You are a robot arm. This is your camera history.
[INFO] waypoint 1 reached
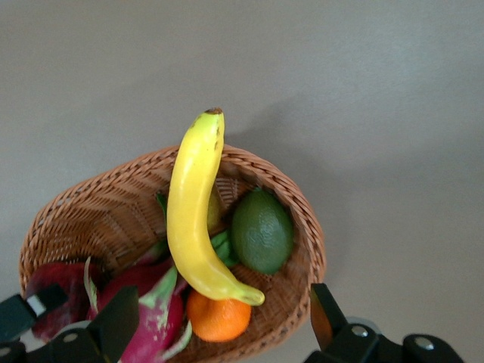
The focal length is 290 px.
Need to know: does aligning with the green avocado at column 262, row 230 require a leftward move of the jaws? No
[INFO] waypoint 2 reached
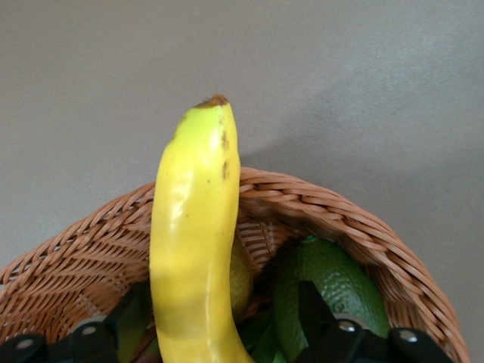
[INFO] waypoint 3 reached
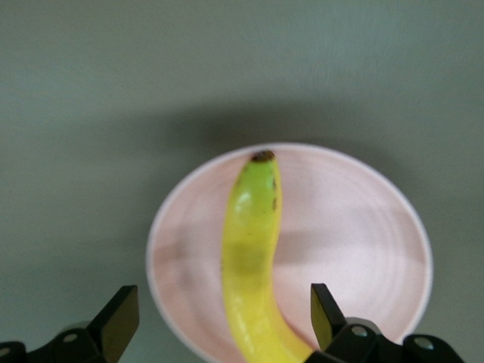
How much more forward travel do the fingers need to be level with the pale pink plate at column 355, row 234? About 1.8 inches
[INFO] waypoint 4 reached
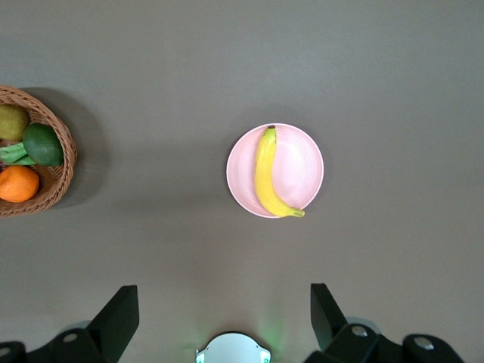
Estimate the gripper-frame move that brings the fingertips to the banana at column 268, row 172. Right by 2.5 inches, up by 1.2 inches, forward by 16.8 inches
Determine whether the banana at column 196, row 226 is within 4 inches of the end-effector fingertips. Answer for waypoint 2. Yes
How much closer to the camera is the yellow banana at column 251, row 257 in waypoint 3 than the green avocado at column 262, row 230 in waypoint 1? 3.5 inches
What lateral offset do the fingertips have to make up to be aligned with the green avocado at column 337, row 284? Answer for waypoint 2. Right by 2.3 inches
